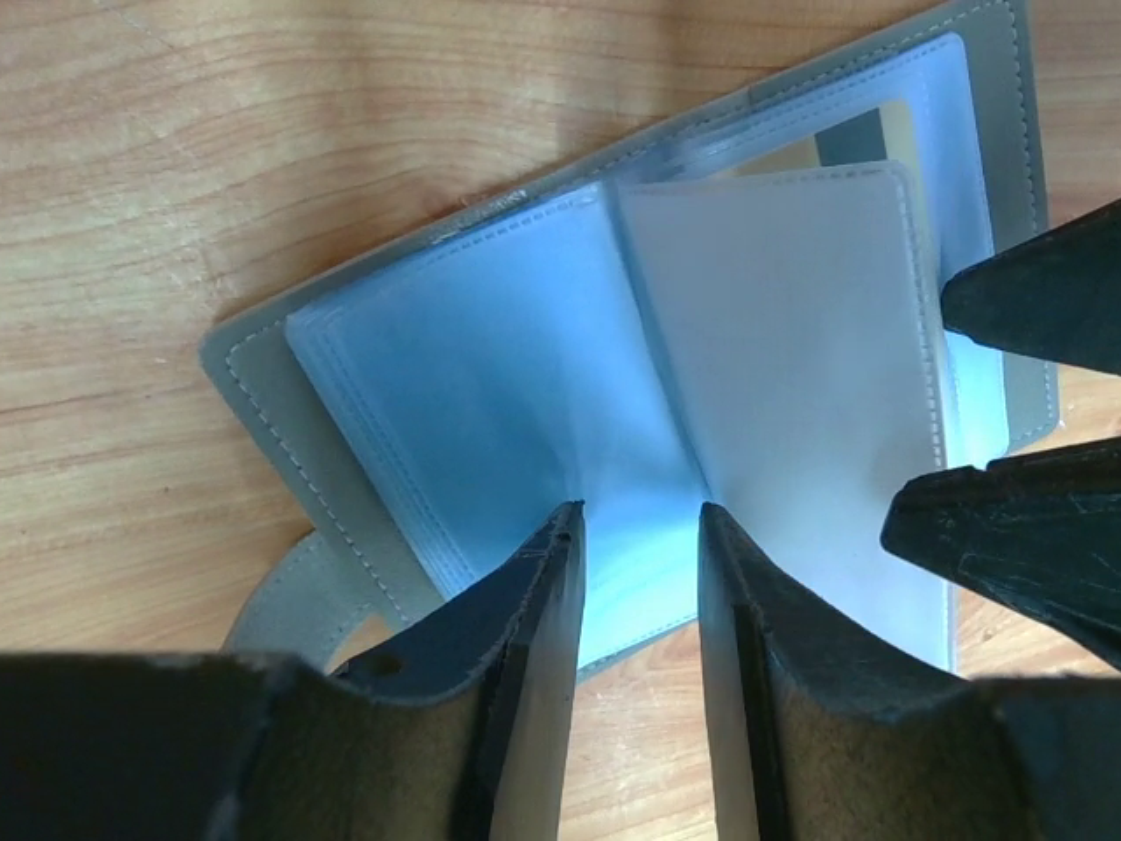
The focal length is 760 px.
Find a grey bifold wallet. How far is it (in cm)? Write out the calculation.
Pixel: (645, 342)
Opposite edges: (227, 400), (949, 334)
Size in the image = √((949 − 227)² + (400 − 334)²) = 725 px
Real size ≈ 13.5 cm
Distance = focal length × real size ÷ size in the image = 760 × 13.5 ÷ 725 = 14.2 cm
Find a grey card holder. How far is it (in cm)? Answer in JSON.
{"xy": [351, 577], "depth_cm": 13.9}
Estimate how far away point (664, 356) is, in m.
0.142
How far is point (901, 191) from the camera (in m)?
0.138
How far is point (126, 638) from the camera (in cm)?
13.4
